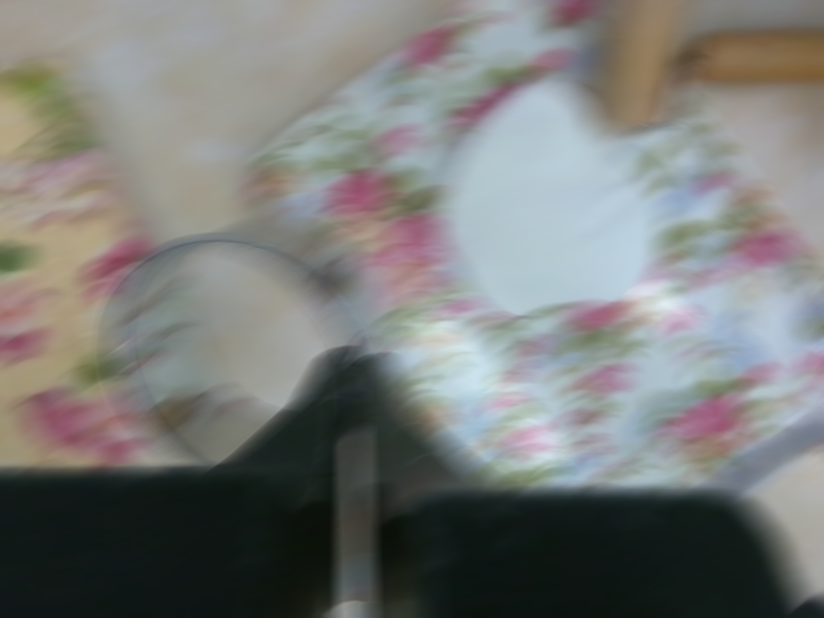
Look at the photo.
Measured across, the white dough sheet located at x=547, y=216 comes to 108 millimeters.
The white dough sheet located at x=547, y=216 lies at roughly 304 millimeters from the camera.
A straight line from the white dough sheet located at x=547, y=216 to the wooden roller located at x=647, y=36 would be 94 millimeters long.
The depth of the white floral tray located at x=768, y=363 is 313 millimeters.
